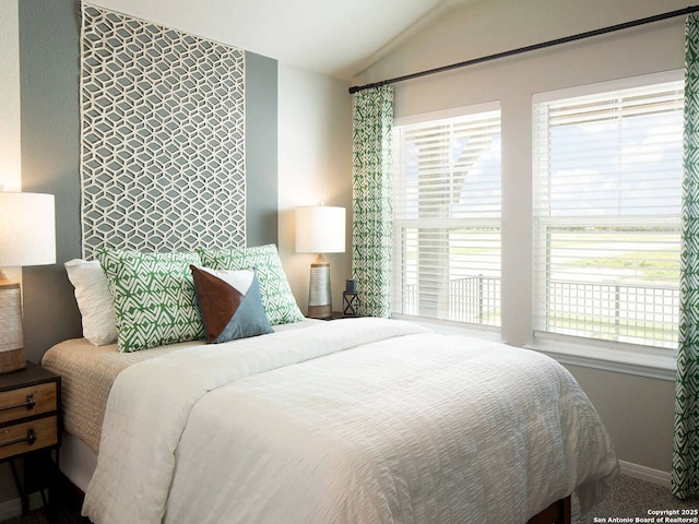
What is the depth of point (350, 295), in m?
4.02
